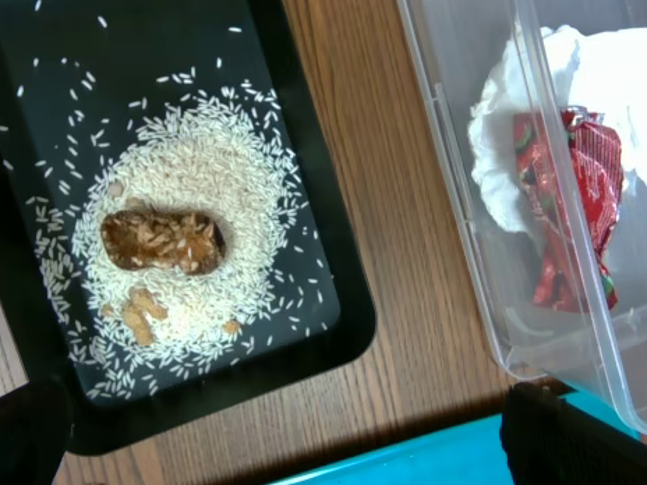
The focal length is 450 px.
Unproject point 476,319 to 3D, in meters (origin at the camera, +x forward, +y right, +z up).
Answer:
(0.326, 0.106, -0.054)

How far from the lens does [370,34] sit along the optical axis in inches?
11.91

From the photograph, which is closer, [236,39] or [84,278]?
[84,278]

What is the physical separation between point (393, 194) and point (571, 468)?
0.793 ft

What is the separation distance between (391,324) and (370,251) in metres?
0.051

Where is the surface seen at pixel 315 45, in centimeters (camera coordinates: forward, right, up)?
(29.4, -0.5, 12.8)

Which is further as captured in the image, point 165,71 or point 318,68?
point 318,68

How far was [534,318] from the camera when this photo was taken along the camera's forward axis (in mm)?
323

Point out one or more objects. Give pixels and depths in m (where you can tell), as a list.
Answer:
- napkin (622, 73): 0.312 m
- clear tub (470, 227)

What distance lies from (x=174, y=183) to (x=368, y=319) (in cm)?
14.2

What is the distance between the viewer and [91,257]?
257 millimetres

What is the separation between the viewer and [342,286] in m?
0.289

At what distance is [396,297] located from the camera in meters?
0.311

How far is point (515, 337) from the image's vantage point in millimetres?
326

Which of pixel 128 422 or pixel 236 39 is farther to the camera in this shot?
pixel 236 39

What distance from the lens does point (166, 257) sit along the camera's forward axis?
254mm

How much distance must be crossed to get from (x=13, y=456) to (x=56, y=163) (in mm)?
223

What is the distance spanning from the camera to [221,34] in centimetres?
27.5
